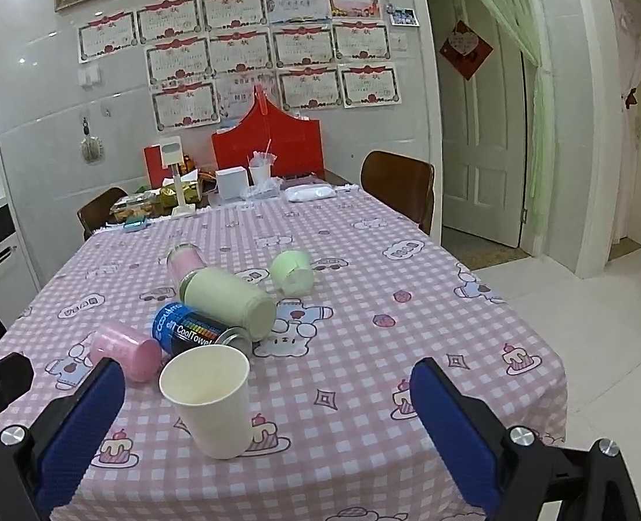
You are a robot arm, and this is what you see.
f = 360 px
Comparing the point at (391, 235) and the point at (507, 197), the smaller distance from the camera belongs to the point at (391, 235).
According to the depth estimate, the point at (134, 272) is 656mm from the camera.
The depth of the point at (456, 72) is 2136mm.
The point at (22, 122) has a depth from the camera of 1121mm.
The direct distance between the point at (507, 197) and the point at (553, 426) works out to 2237mm.
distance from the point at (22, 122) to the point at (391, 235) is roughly 1634mm
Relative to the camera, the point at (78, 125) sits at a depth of 1220mm.
